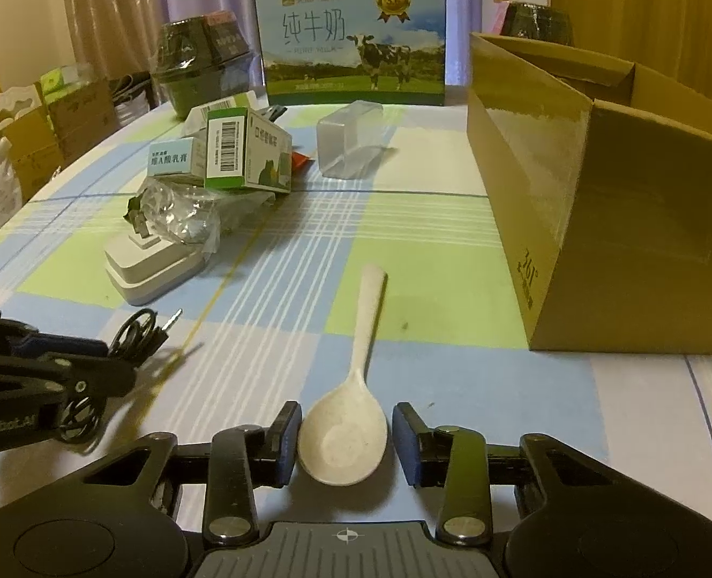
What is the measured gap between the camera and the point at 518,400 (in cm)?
17.2

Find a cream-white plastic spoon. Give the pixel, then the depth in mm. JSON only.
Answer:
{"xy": [348, 427], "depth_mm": 138}

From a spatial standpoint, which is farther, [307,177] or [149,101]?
[149,101]

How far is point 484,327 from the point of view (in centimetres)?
21.0

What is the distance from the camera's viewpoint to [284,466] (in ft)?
0.315

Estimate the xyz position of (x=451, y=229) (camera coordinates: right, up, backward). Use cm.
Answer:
(7.0, 4.4, -28.7)

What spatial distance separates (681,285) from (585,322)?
0.057 m

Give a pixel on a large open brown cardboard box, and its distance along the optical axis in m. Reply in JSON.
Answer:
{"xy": [616, 203], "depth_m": 0.135}

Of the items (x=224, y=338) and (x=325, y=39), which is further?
(x=325, y=39)

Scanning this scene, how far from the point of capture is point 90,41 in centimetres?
132.2

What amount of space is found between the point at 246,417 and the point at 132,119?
62.27 inches

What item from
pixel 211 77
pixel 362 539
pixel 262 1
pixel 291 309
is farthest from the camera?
pixel 211 77

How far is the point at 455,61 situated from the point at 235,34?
0.981 meters

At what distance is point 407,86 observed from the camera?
0.528m

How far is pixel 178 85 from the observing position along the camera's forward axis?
51.9 cm

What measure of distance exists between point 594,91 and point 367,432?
45.5cm

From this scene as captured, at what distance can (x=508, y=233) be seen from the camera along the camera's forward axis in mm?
248

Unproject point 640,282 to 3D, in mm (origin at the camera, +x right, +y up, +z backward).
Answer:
(134, 6, -155)

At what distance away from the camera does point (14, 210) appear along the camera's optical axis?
2.814 ft
